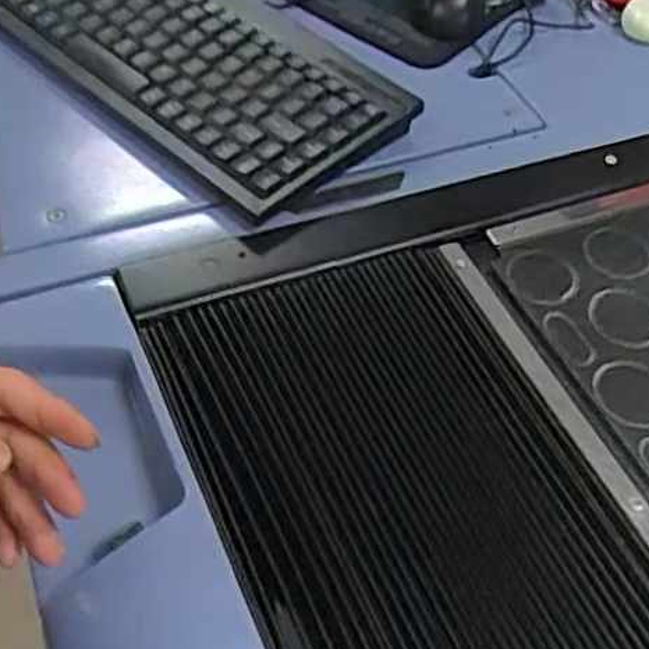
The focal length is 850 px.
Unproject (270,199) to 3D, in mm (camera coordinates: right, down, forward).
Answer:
(-31, -71, 486)

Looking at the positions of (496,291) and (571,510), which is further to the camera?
(496,291)

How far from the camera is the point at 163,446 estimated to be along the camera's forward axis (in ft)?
1.335

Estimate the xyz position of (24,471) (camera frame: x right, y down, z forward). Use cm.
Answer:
(-11.9, 5.8, 33.6)

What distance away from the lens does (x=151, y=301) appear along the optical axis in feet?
1.497

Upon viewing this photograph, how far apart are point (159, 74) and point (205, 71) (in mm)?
29

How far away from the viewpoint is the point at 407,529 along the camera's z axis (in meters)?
0.383

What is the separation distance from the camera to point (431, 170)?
0.543m

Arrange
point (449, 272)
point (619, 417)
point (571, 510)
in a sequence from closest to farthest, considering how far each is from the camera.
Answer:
point (571, 510), point (619, 417), point (449, 272)

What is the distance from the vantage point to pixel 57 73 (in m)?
0.556

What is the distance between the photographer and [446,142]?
561 millimetres

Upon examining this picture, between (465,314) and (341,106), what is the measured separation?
0.161 m

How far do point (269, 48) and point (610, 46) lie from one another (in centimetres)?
27.2

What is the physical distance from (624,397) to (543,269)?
0.096m

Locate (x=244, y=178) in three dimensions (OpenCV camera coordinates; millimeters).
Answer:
(-46, -84, 491)

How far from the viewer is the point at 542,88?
1.995 feet

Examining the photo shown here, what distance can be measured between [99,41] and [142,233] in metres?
0.152

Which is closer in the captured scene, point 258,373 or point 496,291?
point 258,373

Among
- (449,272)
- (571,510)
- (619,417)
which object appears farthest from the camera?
(449,272)

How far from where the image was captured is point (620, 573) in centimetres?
37.4

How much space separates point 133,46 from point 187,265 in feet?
0.561

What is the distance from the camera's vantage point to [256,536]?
0.379 metres
